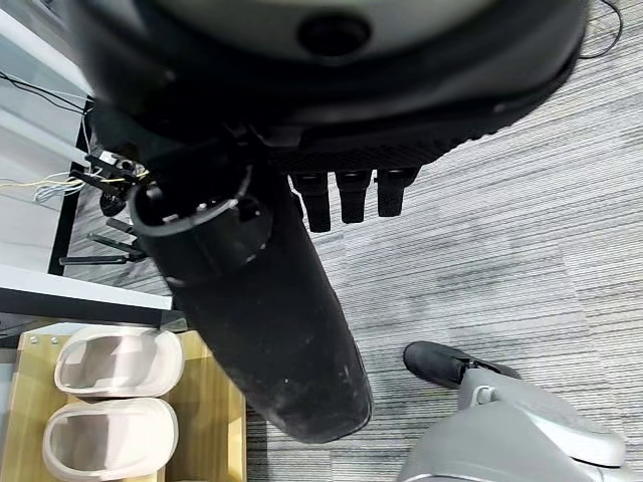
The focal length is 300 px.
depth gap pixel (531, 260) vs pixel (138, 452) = 173 millimetres
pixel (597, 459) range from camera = 224 millimetres
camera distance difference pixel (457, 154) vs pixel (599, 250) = 145 millimetres
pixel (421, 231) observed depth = 655 millimetres
